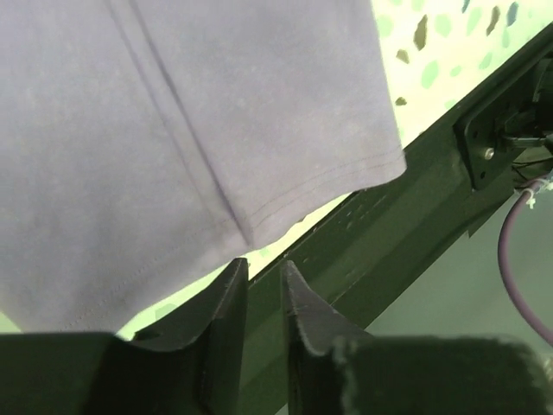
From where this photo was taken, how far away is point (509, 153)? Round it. 29 cm.
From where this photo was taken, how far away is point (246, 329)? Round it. 8 cm.
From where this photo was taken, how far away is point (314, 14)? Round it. 18 cm.
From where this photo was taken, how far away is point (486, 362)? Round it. 3 cm.
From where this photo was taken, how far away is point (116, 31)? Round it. 14 cm.
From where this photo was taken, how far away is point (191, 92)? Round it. 16 cm.
